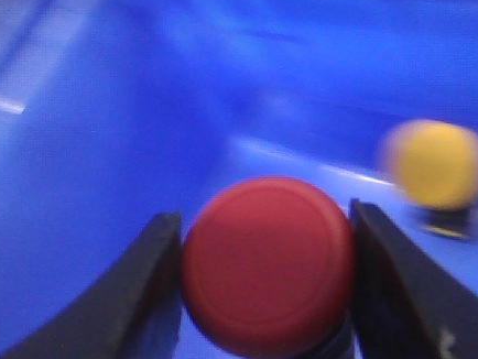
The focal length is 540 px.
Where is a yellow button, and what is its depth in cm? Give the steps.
Location: (438, 162)
Edge pixels: (430, 207), (444, 122)
Size in the image = sqrt((444 - 430)**2 + (207 - 122)**2) = 86 px
Actual size ~ 3.7 cm
Depth = focal length * actual size / size in the image = 540 * 3.7 / 86 = 23.2 cm
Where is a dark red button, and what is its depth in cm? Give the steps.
Location: (270, 246)
Edge pixels: (182, 268), (354, 268)
Size in the image = 354 - 182 = 172 px
Actual size ~ 3.2 cm
Depth = focal length * actual size / size in the image = 540 * 3.2 / 172 = 10.0 cm
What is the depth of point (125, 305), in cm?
7.8
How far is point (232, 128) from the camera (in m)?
0.38
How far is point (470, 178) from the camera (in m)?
0.23
